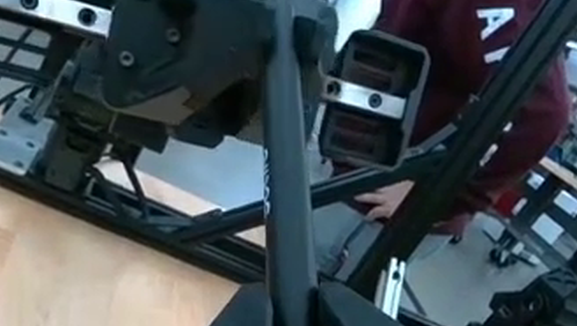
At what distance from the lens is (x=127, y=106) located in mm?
196

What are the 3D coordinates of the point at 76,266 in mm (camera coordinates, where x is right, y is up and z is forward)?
(-190, -93, 489)

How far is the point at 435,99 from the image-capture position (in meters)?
0.834

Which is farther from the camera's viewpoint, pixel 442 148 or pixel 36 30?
pixel 442 148

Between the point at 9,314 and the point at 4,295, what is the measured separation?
0.021 metres

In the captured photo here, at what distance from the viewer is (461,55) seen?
79.8 centimetres

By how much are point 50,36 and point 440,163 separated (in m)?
0.481

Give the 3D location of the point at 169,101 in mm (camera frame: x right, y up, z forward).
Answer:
(-40, 21, 191)

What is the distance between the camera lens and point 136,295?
503mm

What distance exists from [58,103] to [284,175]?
1.569 feet

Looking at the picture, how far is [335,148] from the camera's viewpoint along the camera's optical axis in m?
0.249

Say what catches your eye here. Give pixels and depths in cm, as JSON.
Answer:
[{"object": "pen", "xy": [287, 235], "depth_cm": 10.9}]

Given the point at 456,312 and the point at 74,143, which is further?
the point at 456,312

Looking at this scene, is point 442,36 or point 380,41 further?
point 442,36

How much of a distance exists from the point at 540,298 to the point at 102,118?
57.4 centimetres

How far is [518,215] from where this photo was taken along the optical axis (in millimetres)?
4858

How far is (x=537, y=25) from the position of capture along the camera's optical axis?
582mm

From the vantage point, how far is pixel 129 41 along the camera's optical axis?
0.193 meters
